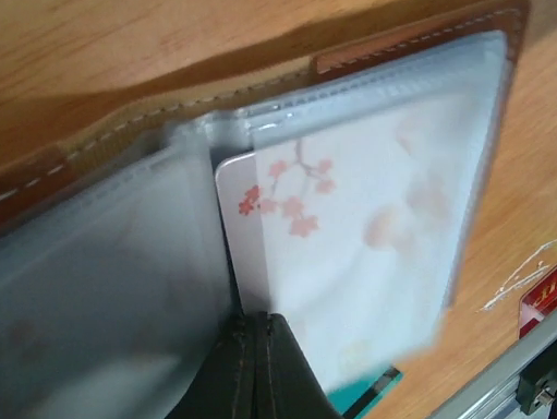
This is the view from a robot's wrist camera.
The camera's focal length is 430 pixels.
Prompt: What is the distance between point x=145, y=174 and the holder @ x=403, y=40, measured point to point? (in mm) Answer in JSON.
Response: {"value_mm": 56}

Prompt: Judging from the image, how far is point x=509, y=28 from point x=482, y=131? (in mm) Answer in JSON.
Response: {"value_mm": 27}

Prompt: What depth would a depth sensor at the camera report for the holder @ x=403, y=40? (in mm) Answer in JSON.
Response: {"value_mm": 83}

